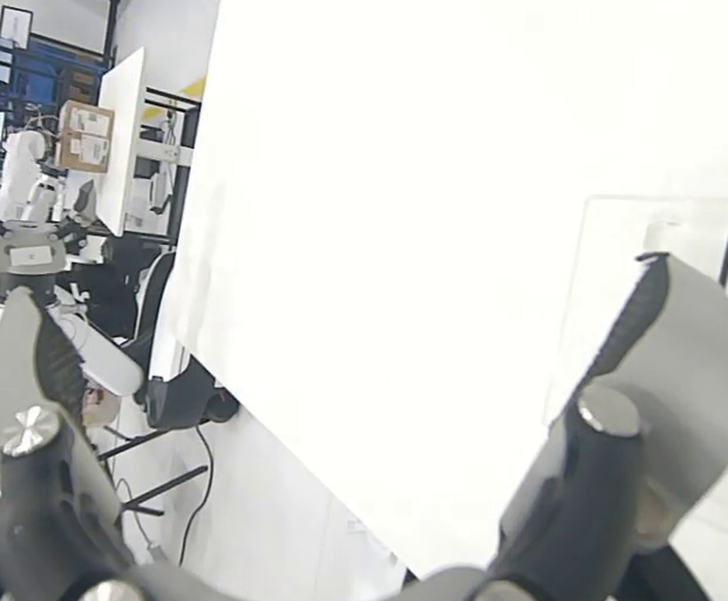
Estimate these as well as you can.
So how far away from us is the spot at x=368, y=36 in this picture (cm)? 41.1 cm
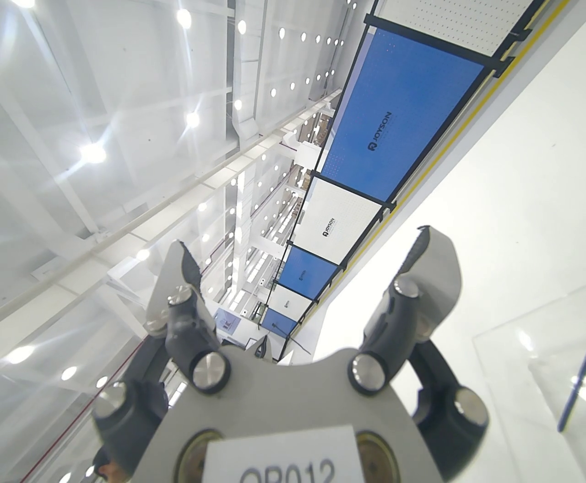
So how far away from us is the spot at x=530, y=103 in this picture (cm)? 27.9 cm
